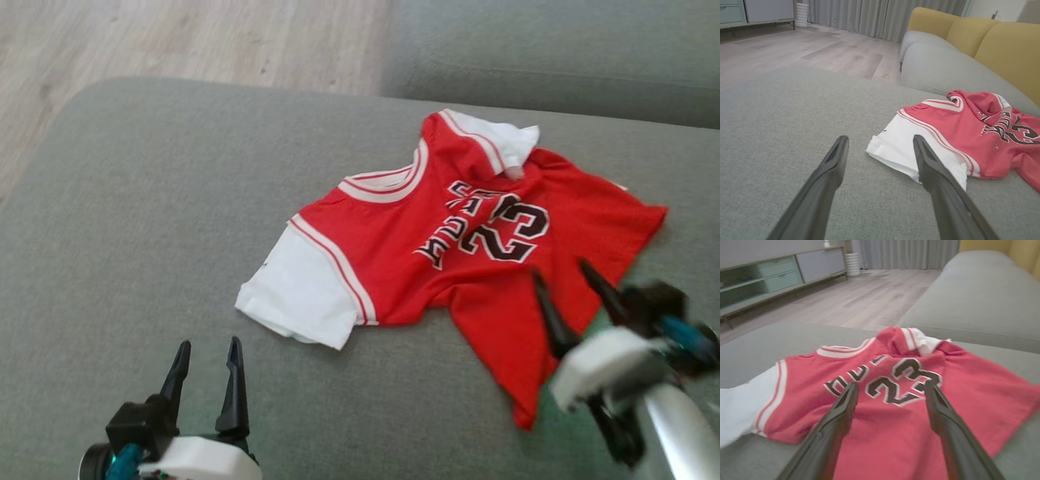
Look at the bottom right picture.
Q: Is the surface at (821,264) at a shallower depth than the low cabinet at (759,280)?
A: No.
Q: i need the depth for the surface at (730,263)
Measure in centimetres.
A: About 172.6cm.
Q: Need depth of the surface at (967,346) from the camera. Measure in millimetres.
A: About 317mm.
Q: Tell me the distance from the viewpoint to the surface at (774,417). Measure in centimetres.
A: About 19.7cm.
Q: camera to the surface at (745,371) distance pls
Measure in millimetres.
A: About 320mm.
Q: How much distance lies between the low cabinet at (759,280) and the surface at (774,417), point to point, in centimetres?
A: About 213.5cm.
